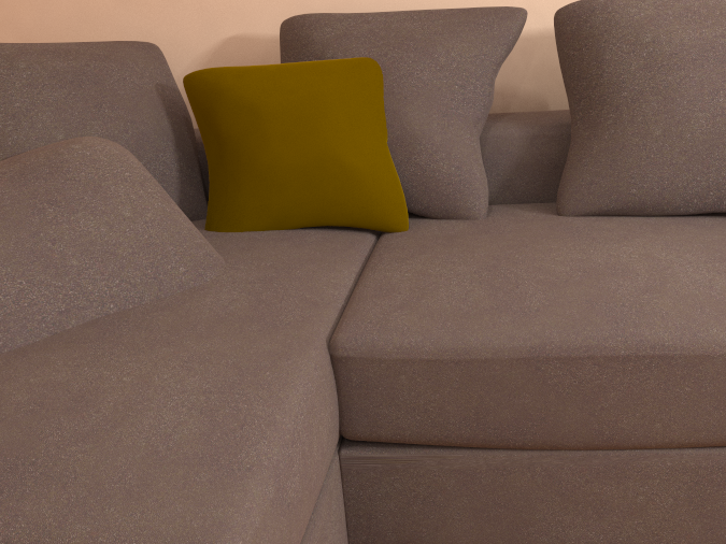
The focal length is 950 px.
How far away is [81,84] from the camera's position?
260cm

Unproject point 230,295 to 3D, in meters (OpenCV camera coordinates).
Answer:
(-0.29, 0.05, 2.10)

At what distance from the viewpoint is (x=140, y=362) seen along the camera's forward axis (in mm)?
1794

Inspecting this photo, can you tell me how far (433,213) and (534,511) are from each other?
36.9 inches

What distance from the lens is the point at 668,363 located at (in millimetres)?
1789

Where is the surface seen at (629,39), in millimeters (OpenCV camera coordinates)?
(691, -604, 2426)

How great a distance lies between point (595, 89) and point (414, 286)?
815 mm

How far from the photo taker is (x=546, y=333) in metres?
1.83

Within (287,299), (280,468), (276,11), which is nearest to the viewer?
(280,468)

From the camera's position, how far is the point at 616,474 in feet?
6.23

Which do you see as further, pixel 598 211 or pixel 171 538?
pixel 598 211

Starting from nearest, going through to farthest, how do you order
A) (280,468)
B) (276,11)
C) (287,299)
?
1. (280,468)
2. (287,299)
3. (276,11)

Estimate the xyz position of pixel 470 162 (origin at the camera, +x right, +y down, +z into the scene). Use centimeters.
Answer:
(29, -30, 258)

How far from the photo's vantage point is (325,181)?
2.51 metres

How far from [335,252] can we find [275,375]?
0.69m

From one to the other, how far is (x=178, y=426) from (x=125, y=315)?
19.7 inches

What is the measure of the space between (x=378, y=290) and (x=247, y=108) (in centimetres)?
74

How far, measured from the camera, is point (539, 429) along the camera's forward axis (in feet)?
6.17

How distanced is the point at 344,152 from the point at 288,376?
92cm

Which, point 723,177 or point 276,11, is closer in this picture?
point 723,177

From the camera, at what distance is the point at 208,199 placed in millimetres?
2900

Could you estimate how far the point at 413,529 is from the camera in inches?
79.4
